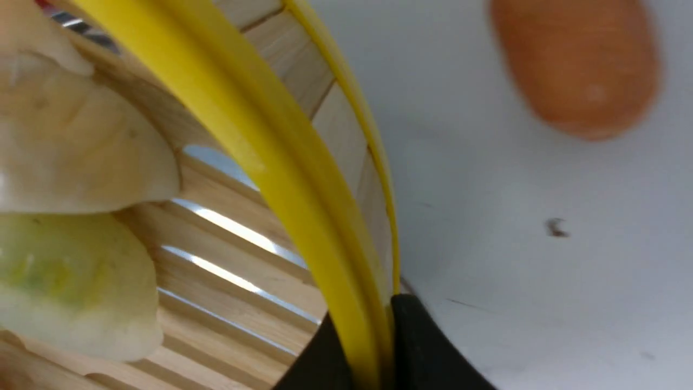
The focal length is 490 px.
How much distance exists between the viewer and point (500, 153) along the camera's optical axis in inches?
10.26

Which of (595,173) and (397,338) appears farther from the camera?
(595,173)

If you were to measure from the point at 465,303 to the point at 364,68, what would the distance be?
0.475 feet

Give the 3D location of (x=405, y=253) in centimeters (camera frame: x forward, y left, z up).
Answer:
(28.3, -2.8, -2.8)

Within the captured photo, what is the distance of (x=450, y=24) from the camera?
10.36 inches

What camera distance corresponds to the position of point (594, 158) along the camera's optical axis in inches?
9.68

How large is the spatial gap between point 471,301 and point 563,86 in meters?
0.128

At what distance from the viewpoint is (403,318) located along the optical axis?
10.0 cm

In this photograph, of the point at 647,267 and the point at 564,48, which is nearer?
the point at 564,48

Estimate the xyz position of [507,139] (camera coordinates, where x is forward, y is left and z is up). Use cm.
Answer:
(25.9, -7.9, 3.4)

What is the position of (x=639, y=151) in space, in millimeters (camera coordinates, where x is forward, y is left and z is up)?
(239, -137, 25)

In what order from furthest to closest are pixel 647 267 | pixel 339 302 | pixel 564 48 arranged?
pixel 647 267 → pixel 564 48 → pixel 339 302

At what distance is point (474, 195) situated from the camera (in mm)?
267

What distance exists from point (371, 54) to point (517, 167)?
103 millimetres

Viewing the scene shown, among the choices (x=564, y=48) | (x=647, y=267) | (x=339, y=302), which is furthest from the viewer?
(x=647, y=267)

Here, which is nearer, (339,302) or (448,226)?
(339,302)

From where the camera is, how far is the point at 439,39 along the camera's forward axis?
266mm

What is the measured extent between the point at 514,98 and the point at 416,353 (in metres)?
0.201

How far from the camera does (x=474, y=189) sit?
267 millimetres

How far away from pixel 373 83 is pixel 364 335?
8.65 inches

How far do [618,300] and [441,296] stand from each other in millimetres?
89

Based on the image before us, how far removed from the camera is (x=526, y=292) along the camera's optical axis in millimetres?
262

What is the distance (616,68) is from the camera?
19.0cm
